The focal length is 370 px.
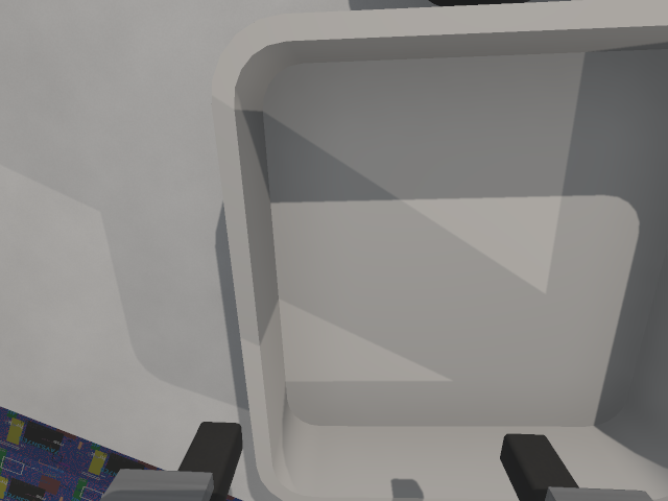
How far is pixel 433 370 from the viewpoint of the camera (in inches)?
8.49

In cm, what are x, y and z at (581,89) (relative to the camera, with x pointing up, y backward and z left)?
(7.2, -16.7, -11.0)

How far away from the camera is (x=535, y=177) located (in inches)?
7.07

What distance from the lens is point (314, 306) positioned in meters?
0.20

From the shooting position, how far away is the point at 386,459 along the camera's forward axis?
8.13 inches

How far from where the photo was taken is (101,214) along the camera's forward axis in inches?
7.72

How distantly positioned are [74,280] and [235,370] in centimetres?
10.3

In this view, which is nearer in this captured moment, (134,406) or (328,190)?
(328,190)

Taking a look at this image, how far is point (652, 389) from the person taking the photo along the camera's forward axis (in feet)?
0.65

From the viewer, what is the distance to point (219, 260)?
0.20 m

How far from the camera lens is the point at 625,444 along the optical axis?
20.7 cm

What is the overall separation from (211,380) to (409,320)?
12.4 centimetres

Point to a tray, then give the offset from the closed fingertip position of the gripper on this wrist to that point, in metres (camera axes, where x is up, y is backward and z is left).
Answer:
[450,244], offset (0.060, -0.077, -0.048)

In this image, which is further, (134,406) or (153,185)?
(134,406)

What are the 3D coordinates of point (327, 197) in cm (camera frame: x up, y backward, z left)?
(2.6, -18.6, 0.3)

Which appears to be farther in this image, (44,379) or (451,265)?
(44,379)

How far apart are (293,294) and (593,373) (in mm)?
175

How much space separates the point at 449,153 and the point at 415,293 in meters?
0.07
